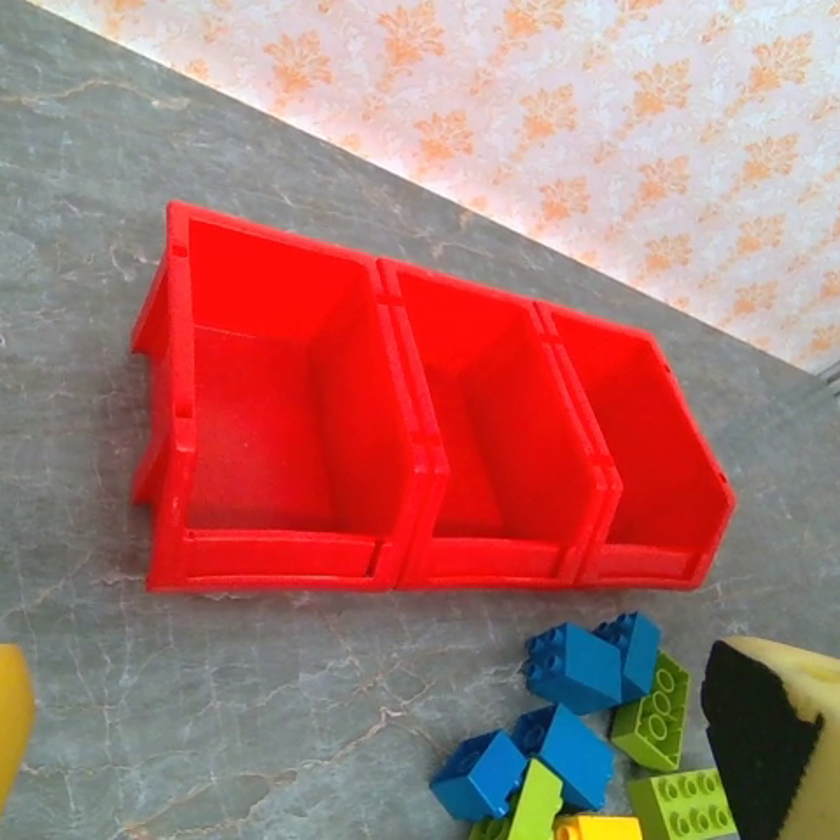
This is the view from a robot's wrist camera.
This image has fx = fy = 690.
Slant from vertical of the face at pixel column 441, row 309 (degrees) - 1°
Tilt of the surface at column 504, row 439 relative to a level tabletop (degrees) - 87°
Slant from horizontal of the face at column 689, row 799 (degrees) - 2°
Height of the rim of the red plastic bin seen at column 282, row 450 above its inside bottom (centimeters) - 8 cm
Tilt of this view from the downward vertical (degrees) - 49°
